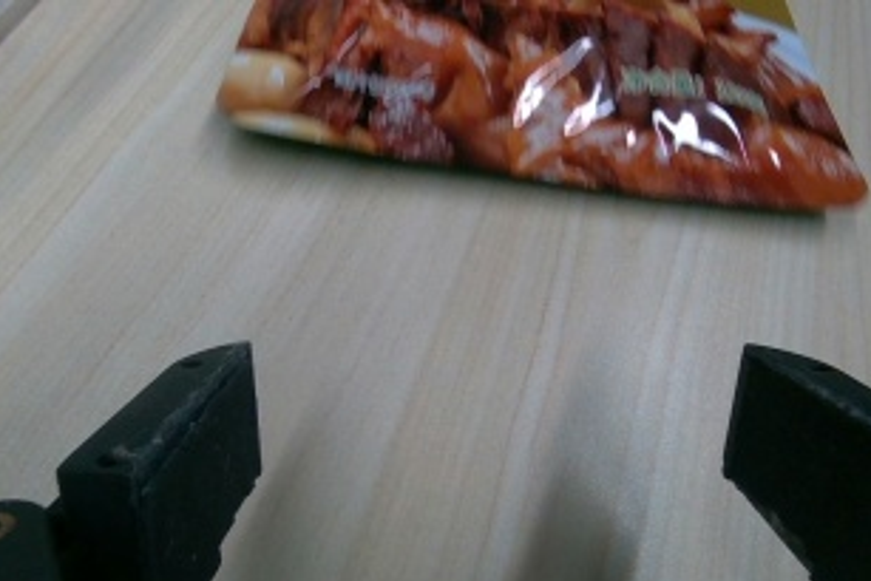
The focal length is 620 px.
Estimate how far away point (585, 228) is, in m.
0.152
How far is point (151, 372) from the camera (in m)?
0.120
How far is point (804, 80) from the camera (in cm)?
17.1
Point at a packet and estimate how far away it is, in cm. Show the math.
Location: (651, 97)
Edges: (219, 104), (827, 104)
Apparent size = 827 - 219 = 608 px
Physical size: about 16.0 cm
Distance = focal length * physical size / apparent size = 620 * 16.0 / 608 = 16.3 cm
